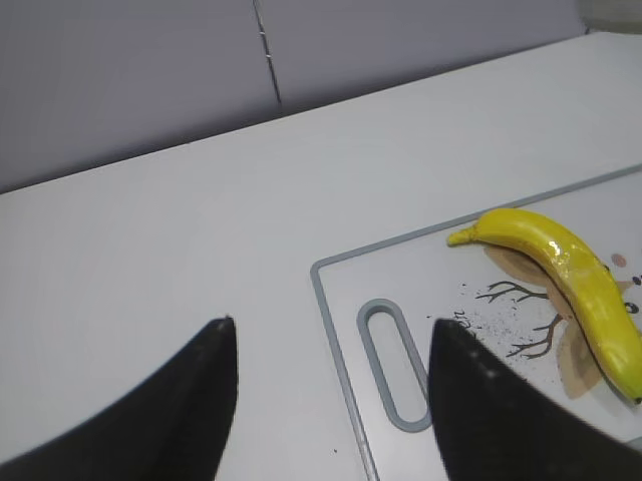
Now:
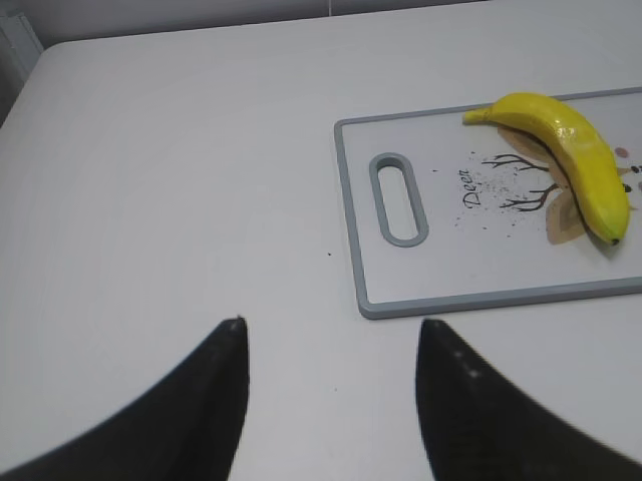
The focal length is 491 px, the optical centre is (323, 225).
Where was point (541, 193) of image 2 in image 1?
[546, 330]
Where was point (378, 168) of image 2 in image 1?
[367, 318]
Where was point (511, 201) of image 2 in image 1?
[516, 347]
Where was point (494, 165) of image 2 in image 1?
[489, 299]
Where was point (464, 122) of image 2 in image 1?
[449, 244]
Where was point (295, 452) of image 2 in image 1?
out of view
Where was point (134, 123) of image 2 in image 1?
[93, 298]
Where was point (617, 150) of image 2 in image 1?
[614, 258]
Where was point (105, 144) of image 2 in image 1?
[66, 332]
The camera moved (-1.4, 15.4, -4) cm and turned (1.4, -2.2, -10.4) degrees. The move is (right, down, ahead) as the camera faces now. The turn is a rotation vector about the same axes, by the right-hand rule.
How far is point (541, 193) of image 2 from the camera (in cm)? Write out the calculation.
In image 1: (546, 330)
Lens distortion: small
Without the rotation = (546, 330) rotated by (-1.4, 2.2, 10.4) degrees = (546, 386)
Disparity in y = 386 - 193 = 193 px
Pixels from centre = 386 - 225 = 161 px
Depth = (focal length · move down - pixels from centre · move ahead) / disparity = (491 · 15.4 - 161 · (-4)) / 193 = (7561.4 - (-644)) / 193 = 8205.4 / 193 = 42.5 cm
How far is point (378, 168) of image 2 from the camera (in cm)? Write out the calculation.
In image 1: (367, 318)
Lens distortion: small
Without the rotation = (367, 318) rotated by (-1.4, 2.2, 10.4) degrees = (367, 339)
Disparity in y = 339 - 168 = 171 px
Pixels from centre = 339 - 225 = 114 px
Depth = (focal length · move down - pixels from centre · move ahead) / disparity = (491 · 15.4 - 114 · (-4)) / 171 = (7561.4 - (-456)) / 171 = 8017.4 / 171 = 46.9 cm
